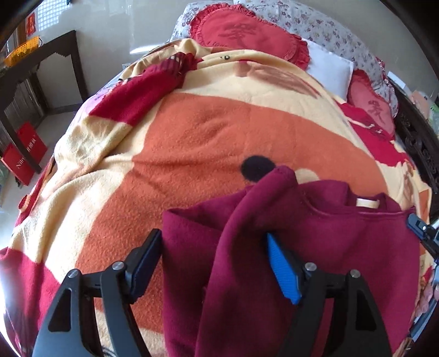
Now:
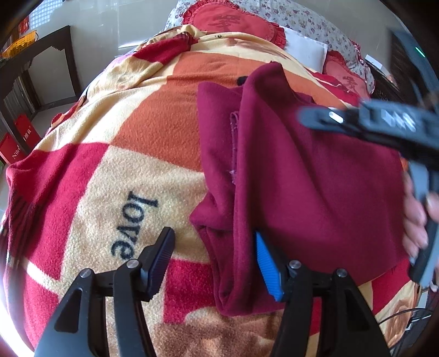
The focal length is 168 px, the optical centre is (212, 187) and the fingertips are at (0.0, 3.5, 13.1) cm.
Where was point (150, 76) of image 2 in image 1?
[114, 149]
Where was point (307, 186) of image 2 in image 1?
out of view
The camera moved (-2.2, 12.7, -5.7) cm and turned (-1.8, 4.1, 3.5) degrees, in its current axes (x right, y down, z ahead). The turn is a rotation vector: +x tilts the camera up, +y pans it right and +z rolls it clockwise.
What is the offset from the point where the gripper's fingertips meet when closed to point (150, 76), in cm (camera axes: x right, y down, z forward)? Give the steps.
In image 1: (114, 149)
Lens distortion: too large to triangulate
Depth ≈ 20.0 cm
Right of the camera ≈ -9.3 cm
Down from the camera ≈ -16.7 cm
From the fingertips = (right, down, depth) − fingertips = (-9.3, -16.7, 20.0) − (0.0, 3.5, 13.1) = (-9.3, -20.2, 6.9) cm
If I closed now, would that point be between the fingertips? no
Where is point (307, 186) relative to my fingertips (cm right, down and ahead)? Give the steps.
In image 1: out of view, so can't triangulate
Depth ≈ 11.4 cm
Right of the camera ≈ 7.3 cm
Down from the camera ≈ -0.1 cm
From the fingertips = (right, down, depth) − fingertips = (7.3, -0.1, 11.4) − (0.0, 3.5, 13.1) = (7.3, -3.6, -1.7) cm
If I closed now, would that point be between the fingertips? no
